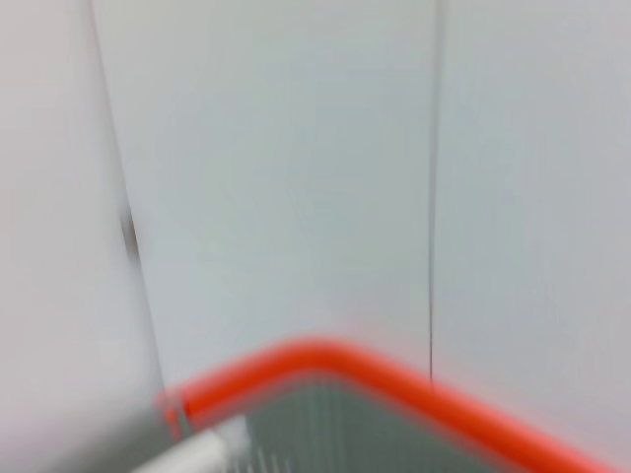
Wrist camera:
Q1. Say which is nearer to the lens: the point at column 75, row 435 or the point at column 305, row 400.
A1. point at column 305, row 400

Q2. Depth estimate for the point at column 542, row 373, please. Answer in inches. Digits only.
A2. 14.5

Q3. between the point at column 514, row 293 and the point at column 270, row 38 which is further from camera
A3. point at column 270, row 38

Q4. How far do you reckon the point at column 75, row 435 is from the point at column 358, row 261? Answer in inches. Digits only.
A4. 18.7

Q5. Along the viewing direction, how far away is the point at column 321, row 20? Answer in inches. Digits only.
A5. 15.9

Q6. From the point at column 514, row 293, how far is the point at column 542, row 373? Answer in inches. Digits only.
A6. 2.1

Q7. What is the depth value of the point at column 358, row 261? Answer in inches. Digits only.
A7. 17.3

